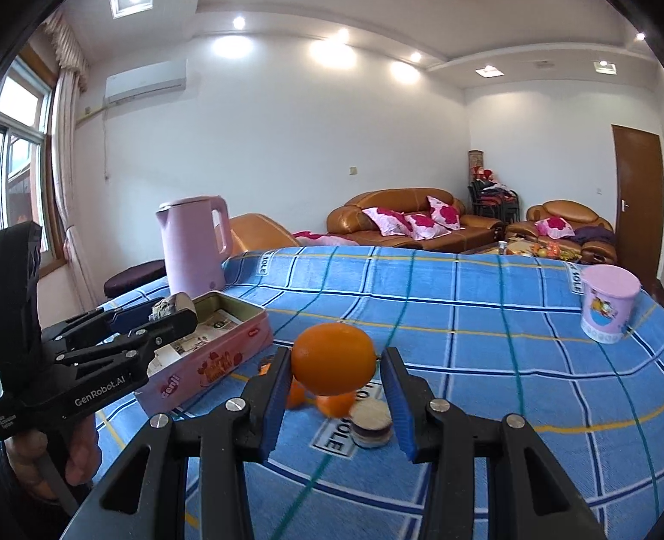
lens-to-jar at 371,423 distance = 167 mm.
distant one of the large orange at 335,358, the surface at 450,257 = The surface at 450,257.
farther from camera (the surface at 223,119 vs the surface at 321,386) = The surface at 223,119.
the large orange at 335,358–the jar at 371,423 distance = 102 mm.
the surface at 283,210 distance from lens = 2506 mm.
